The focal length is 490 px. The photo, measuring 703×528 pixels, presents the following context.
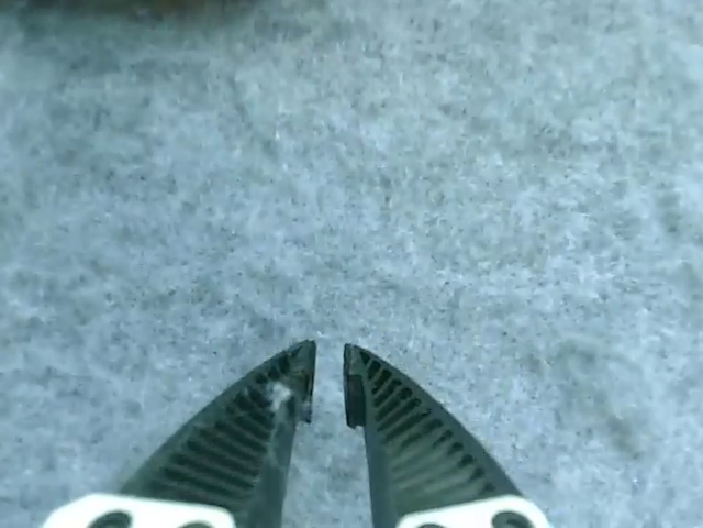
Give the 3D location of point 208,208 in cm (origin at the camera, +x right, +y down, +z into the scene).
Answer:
(-4.3, -1.5, 13.7)

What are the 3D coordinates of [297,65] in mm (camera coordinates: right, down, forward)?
(-19, -57, 143)

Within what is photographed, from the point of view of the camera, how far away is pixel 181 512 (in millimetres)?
71

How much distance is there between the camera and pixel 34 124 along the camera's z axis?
0.136 m

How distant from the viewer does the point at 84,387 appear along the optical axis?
12.9cm

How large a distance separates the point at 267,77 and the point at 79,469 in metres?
0.116

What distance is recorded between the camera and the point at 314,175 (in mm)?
140

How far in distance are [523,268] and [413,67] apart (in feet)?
0.219

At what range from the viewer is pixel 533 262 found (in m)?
0.141

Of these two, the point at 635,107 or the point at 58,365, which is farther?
the point at 635,107

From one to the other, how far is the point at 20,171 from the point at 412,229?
10.8cm

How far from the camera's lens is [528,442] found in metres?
0.135

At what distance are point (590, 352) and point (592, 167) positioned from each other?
5.4 cm

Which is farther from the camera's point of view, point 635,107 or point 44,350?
point 635,107

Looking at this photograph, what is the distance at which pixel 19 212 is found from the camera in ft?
0.436

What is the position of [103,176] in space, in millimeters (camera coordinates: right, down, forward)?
(-71, -24, 136)

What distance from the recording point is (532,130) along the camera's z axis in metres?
0.146

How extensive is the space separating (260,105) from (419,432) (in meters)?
0.098

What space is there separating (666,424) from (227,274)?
12.8 centimetres

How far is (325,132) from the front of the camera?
0.463 feet
